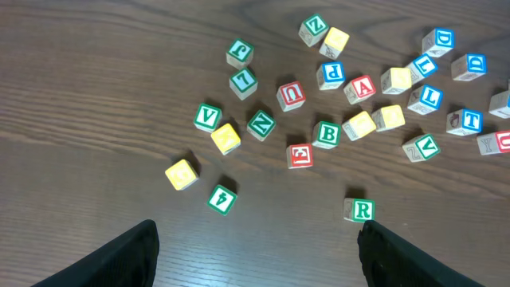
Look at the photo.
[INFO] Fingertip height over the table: 10.8 inches.
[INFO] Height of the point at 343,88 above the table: 0.0 inches.
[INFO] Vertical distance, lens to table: 14.7 inches.
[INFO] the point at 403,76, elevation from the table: 1.2 inches.
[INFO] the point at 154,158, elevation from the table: 0.0 inches.
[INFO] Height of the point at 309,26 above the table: 1.2 inches.
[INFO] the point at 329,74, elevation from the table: 1.2 inches.
